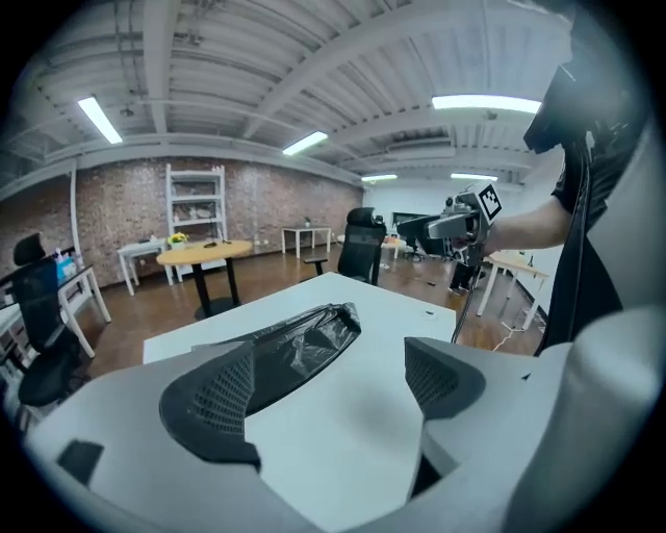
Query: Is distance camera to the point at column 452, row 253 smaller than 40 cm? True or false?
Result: True.
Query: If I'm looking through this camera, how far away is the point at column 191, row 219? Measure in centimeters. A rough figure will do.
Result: 232
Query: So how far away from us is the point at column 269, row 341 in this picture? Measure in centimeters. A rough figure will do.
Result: 36
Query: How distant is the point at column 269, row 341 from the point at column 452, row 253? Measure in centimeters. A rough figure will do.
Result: 46
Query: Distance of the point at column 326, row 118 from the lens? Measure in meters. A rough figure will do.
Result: 2.44
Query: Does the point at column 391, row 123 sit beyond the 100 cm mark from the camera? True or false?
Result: True.
